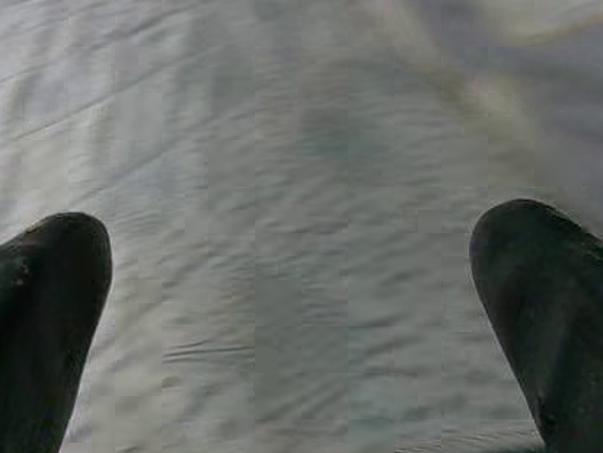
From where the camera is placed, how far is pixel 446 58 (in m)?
0.490

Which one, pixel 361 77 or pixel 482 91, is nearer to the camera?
pixel 482 91

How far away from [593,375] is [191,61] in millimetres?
505

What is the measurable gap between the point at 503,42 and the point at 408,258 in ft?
0.589

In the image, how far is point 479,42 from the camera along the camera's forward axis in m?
0.435

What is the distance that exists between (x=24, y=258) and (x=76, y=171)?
0.335 meters

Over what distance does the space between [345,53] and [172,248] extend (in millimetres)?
306

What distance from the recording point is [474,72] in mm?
451

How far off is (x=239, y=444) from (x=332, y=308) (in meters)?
0.084

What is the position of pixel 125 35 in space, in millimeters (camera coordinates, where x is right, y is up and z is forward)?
(-177, 192, 582)

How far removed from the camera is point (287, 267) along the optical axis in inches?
12.45

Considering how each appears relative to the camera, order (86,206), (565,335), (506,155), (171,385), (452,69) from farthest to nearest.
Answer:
(452,69)
(506,155)
(86,206)
(171,385)
(565,335)

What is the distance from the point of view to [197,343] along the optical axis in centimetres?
27.3

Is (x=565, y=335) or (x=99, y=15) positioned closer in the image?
(x=565, y=335)

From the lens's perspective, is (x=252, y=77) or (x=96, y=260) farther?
(x=252, y=77)

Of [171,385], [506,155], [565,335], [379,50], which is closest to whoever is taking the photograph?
[565,335]

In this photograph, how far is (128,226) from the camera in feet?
1.118

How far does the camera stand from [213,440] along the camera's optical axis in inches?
9.31

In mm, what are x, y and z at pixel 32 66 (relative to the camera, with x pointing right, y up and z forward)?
(-247, 147, 523)

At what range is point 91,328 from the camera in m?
0.096

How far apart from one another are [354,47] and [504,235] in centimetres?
49.8

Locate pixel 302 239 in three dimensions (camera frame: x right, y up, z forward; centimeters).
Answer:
(0.0, -0.7, 33.5)

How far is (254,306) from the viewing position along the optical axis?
0.292m
